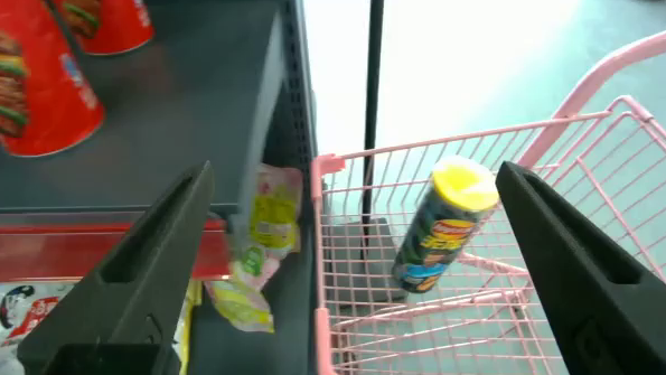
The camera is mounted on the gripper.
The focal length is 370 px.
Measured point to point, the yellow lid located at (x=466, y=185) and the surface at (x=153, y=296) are 12.3 inches apart.
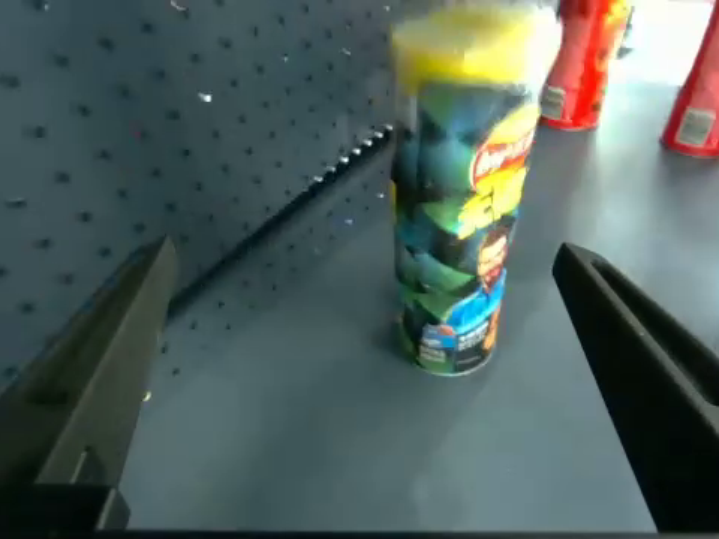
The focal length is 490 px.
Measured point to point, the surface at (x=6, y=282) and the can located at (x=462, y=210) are 7.6 inches apart.
